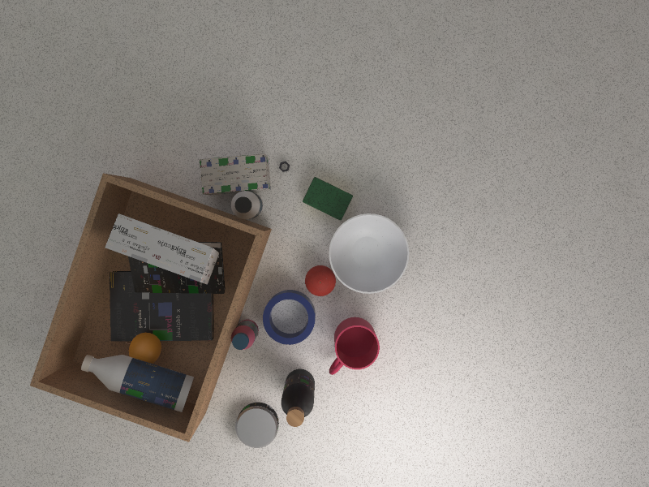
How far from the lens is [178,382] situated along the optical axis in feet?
4.12

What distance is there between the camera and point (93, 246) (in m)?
1.24

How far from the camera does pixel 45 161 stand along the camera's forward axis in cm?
135.5

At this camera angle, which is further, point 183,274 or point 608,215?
point 608,215

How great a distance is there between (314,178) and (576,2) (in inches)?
24.61

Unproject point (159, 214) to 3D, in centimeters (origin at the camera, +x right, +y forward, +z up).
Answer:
(-33.1, 135.7, 5.8)

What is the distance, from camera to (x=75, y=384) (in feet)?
4.11

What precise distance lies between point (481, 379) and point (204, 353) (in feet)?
1.85

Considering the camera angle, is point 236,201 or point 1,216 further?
point 1,216

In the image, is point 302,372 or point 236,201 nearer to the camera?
point 236,201

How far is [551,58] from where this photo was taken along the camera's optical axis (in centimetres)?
134.6

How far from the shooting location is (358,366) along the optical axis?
1288mm

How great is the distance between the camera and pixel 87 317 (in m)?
1.36

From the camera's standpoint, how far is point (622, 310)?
4.494 feet

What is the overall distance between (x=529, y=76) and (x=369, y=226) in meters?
0.43

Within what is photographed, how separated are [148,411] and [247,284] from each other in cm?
29.9

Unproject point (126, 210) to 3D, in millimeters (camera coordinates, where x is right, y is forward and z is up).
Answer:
(-395, 1357, 66)
